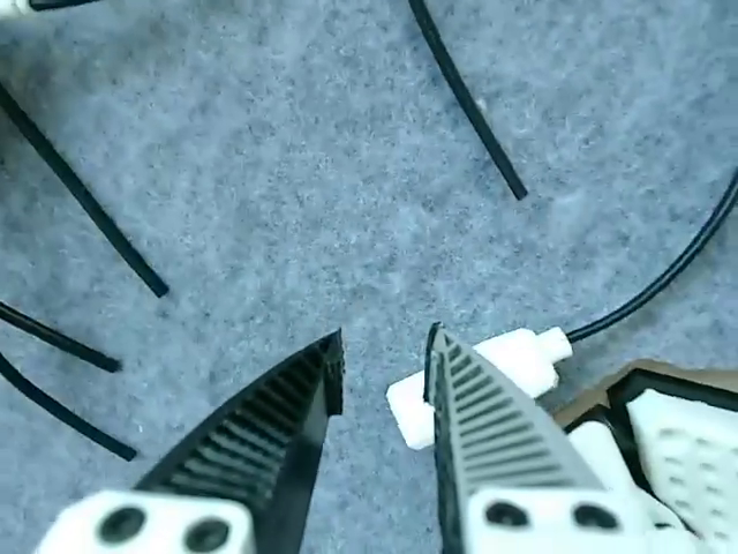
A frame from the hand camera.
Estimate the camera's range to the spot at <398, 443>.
19.5 centimetres
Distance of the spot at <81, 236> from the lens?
18.9 centimetres
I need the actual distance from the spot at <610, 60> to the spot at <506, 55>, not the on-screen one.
2.8 centimetres
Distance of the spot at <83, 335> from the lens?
20.3 centimetres
